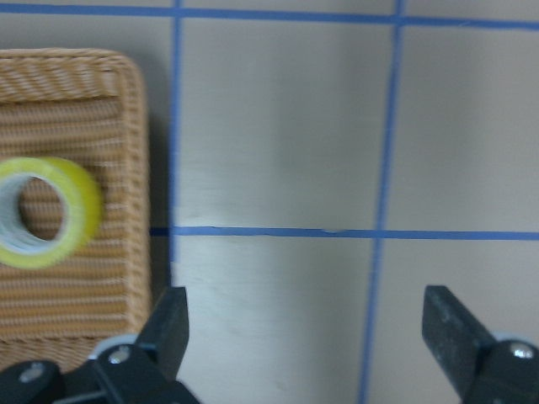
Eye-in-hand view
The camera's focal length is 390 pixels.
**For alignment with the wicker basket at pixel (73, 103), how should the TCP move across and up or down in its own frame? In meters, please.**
0.230m to the left, then 0.086m up

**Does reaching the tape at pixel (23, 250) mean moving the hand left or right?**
left

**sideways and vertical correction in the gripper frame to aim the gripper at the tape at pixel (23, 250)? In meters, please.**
0.272m to the left, then 0.060m down

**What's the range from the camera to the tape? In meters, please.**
0.396m

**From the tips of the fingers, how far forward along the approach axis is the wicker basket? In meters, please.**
0.271m

